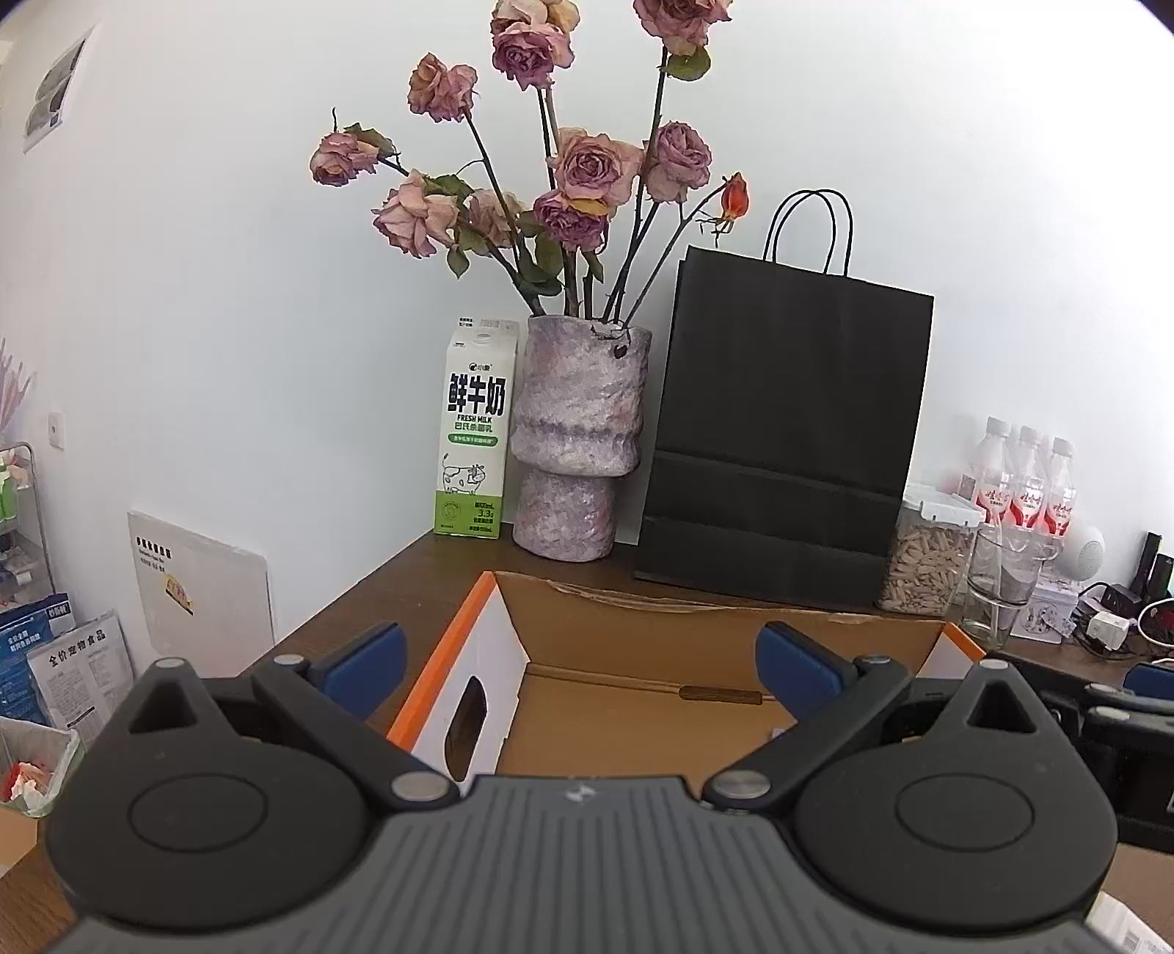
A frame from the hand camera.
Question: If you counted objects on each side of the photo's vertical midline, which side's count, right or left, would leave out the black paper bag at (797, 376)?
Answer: left

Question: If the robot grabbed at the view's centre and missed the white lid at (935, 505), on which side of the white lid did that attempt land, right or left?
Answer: left

